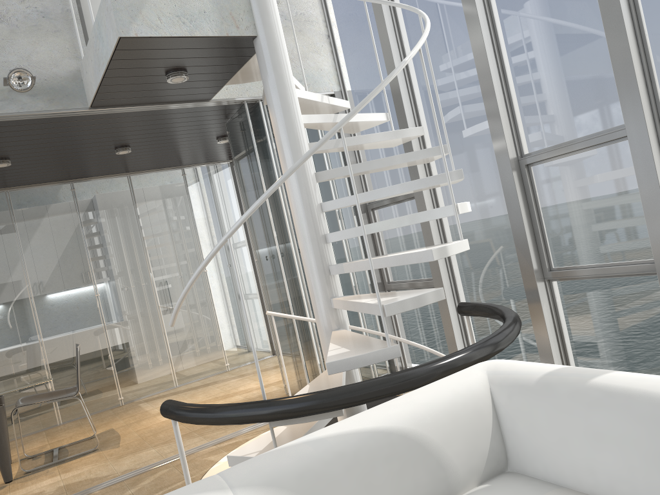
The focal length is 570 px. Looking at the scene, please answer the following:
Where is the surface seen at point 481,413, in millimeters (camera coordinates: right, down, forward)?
(568, 621, 2137)

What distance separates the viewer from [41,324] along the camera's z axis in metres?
6.40

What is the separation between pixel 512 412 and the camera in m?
2.12

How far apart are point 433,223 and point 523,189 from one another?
0.92 metres

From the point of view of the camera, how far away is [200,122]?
5344 mm

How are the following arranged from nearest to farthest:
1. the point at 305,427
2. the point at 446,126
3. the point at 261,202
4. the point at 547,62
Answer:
1. the point at 261,202
2. the point at 305,427
3. the point at 547,62
4. the point at 446,126

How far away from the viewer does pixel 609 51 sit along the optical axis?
3.05 m

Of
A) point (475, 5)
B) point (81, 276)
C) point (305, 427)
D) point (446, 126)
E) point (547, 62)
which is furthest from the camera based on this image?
point (81, 276)

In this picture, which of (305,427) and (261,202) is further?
(305,427)

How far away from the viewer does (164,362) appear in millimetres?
7011

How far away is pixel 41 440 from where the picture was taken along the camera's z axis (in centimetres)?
586

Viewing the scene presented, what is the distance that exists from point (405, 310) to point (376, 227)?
0.77m

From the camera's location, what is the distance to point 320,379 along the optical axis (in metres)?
3.22

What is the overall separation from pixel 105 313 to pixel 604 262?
542 centimetres

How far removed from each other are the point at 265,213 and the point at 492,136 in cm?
206

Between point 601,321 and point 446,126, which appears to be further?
point 446,126

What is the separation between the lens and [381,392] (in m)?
2.54

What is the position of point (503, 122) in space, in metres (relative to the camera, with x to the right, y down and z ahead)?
(1.14, -0.82, 3.75)

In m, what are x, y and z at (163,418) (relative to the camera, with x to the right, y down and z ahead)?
(-1.64, 1.69, 5.64)

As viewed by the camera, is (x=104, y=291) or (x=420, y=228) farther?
(x=104, y=291)

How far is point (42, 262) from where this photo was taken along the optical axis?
645cm

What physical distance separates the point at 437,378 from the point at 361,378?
8.67ft

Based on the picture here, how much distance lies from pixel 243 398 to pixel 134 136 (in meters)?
2.75
